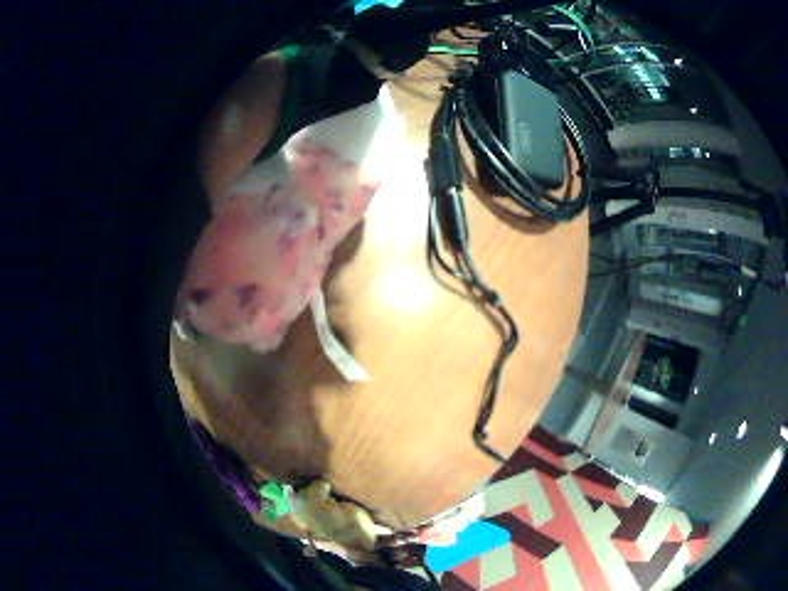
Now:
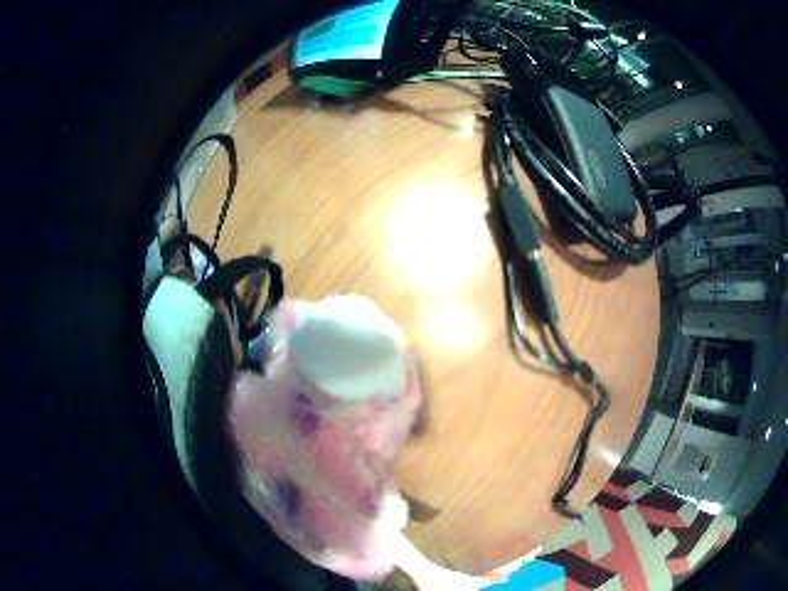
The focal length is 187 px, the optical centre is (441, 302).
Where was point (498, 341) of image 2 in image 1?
[419, 259]
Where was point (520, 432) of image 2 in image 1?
[435, 342]
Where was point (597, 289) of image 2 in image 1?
[516, 237]
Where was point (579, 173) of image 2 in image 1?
[507, 138]
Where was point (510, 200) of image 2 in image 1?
[442, 149]
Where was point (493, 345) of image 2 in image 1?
[414, 263]
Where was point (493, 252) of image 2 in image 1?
[426, 191]
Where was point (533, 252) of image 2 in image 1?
[451, 189]
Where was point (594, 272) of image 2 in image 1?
[515, 222]
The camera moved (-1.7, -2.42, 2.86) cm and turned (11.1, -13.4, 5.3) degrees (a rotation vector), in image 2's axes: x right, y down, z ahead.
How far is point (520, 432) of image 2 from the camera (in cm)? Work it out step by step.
Match in image 1: (435, 342)
Lens distortion: too large to triangulate
Estimated depth ≈ 8.7 cm
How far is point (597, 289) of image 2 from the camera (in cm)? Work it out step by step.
Match in image 1: (516, 237)
Lens distortion: too large to triangulate
Estimated depth ≈ 10.4 cm
